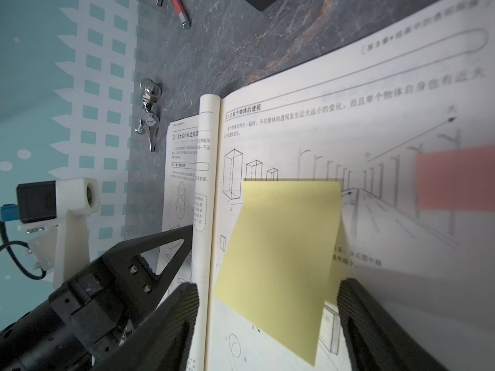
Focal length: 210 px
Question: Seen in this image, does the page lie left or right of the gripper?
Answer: right

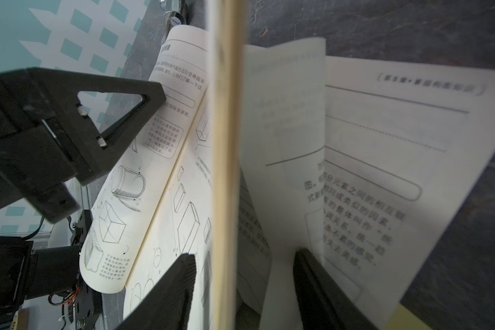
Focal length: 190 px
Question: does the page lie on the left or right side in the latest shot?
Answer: left

